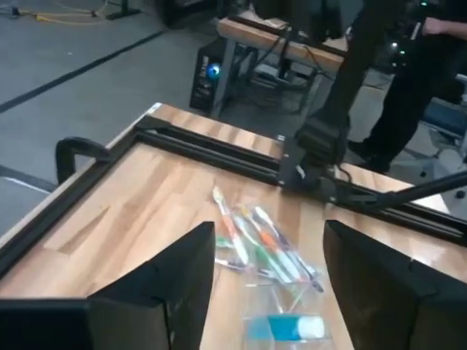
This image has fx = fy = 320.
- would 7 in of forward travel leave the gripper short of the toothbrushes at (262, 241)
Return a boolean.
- True
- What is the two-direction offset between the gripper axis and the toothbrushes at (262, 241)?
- Right 0.7 in, then down 8.6 in
